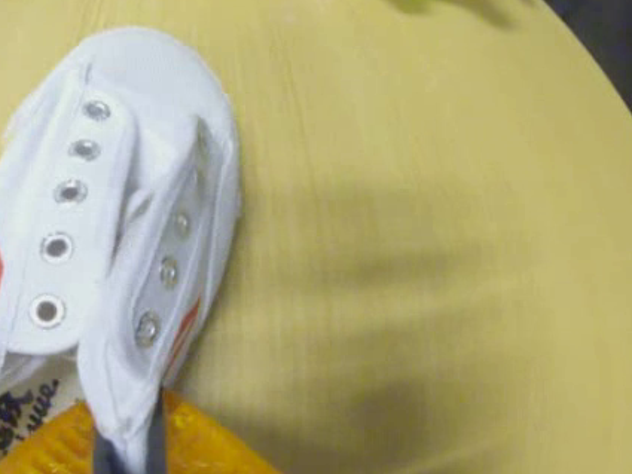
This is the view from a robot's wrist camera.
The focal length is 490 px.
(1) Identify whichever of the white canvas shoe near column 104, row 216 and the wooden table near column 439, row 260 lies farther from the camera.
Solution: The wooden table
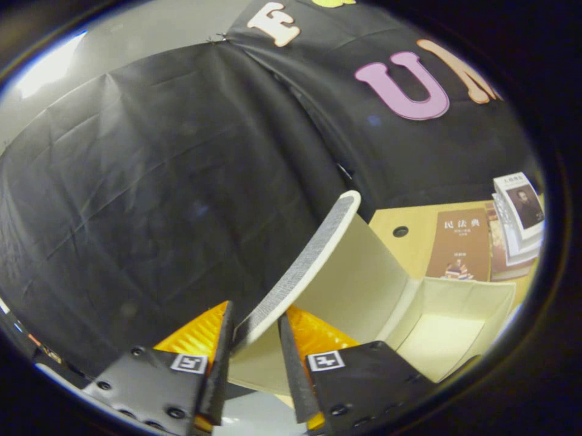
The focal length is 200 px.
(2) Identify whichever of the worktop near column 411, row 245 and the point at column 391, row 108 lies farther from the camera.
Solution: The point at column 391, row 108
